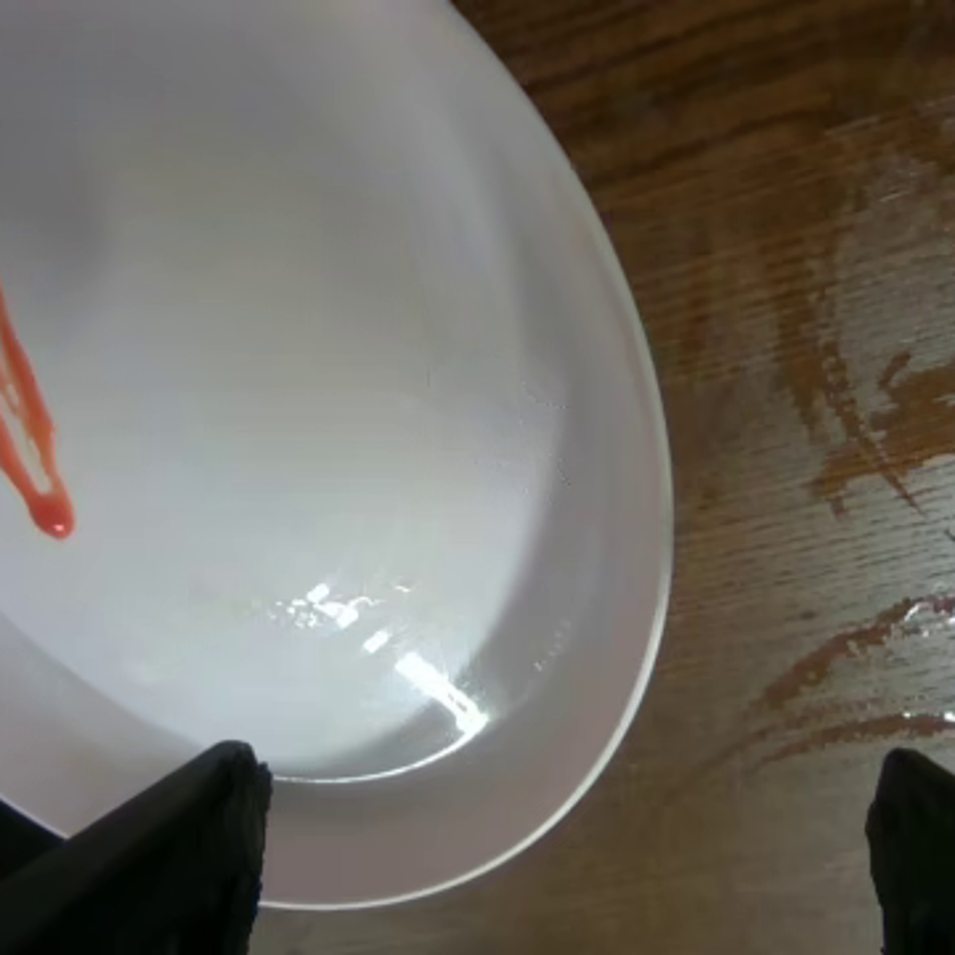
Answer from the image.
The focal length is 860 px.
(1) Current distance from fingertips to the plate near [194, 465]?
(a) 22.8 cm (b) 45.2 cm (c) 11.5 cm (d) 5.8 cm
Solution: c
